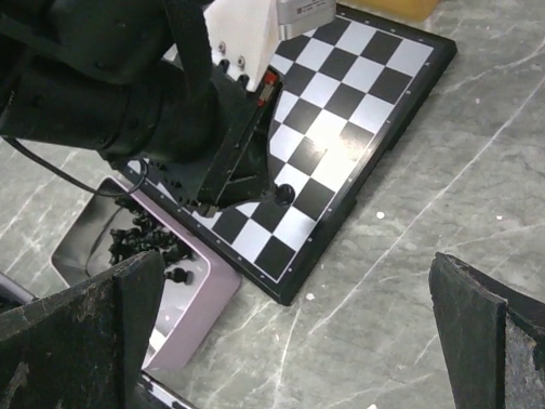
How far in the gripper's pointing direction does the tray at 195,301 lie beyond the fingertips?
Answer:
0.118m.
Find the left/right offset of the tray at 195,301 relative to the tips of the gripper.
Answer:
Left by 0.098m.
